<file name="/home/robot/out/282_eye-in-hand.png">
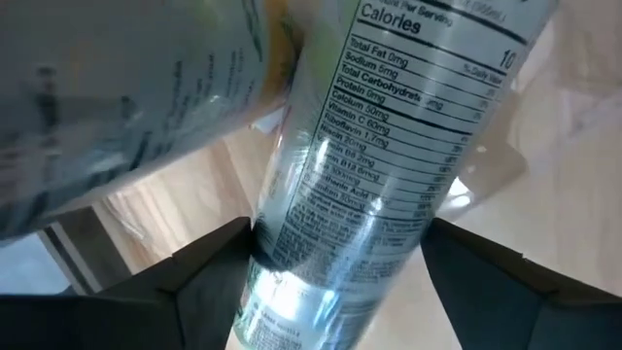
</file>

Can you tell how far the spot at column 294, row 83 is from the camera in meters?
0.09
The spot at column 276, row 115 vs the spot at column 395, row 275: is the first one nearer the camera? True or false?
False
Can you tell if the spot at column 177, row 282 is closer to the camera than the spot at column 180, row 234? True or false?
True
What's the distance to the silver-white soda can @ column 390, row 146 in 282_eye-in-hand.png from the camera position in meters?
0.07
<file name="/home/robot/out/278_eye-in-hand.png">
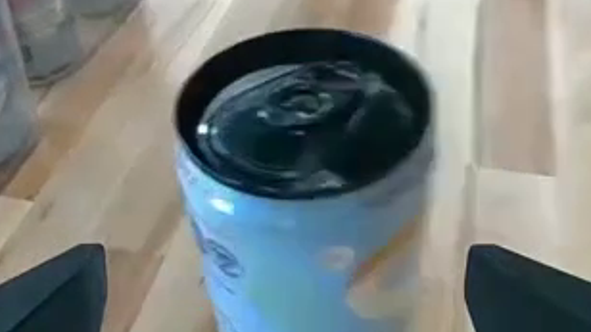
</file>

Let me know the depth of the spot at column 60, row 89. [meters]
0.40
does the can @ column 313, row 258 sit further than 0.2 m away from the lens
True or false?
False
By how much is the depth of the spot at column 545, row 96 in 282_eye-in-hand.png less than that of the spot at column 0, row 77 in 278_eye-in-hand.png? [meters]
0.21
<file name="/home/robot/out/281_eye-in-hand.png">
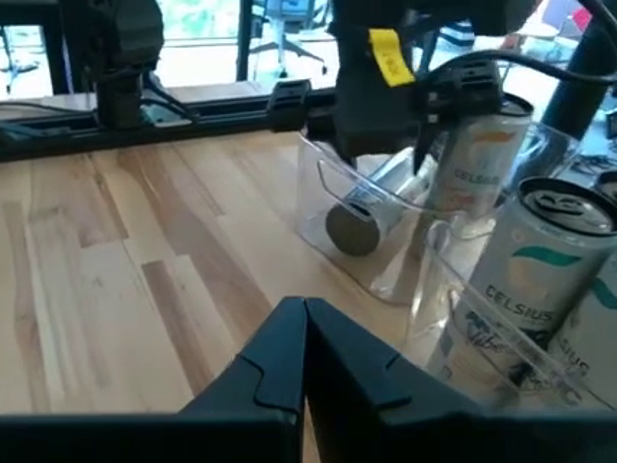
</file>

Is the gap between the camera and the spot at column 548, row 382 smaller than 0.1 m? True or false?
False
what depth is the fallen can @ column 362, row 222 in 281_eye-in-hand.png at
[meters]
0.40
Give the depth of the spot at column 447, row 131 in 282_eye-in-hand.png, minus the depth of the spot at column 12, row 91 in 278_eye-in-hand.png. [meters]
-0.26
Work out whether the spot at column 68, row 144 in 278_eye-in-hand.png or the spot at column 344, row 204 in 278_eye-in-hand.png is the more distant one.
spot at column 68, row 144 in 278_eye-in-hand.png
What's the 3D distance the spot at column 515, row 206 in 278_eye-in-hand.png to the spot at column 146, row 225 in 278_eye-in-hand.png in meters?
0.18
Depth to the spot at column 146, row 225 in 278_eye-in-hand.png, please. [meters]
0.31
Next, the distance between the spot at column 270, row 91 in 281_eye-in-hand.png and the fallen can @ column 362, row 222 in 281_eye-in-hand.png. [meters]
0.42
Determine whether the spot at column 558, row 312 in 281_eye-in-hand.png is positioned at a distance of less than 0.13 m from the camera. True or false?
False
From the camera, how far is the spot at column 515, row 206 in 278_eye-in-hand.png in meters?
0.31
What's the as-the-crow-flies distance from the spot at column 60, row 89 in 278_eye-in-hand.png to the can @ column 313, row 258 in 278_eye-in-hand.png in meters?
0.33
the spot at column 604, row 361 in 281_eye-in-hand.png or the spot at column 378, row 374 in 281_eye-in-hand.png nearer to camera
spot at column 378, row 374 in 281_eye-in-hand.png
